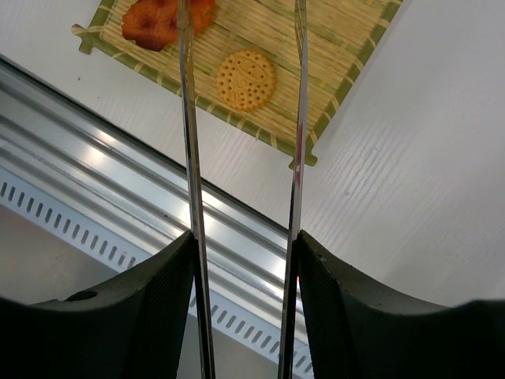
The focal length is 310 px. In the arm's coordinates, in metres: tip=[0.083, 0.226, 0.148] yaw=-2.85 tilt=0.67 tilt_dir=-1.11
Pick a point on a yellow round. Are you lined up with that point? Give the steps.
Yellow round: pixel (245, 79)
Going straight down, the gripper lands at: (266, 182)
Error right in the picture ~ -0.018 m
Error up in the picture ~ 0.087 m
Picture right, in the arm's axes = (cos(yaw), sin(yaw)) = (cos(-2.85), sin(-2.85)) = (-0.958, -0.287)
Picture up, in the arm's axes = (-sin(yaw), cos(yaw)) = (0.287, -0.958)
Move = error right * picture right + error up * picture up = -0.018 * (-0.958, -0.287) + 0.087 * (0.287, -0.958) = (0.042, -0.078) m
Goal = tip + move = (0.083, 0.226) + (0.042, -0.078) = (0.125, 0.148) m
Length of the move = sqrt(0.042**2 + (-0.078)**2) = 0.089 m
Lined up (within 0.02 m)? 0.089 >= 0.02, so no
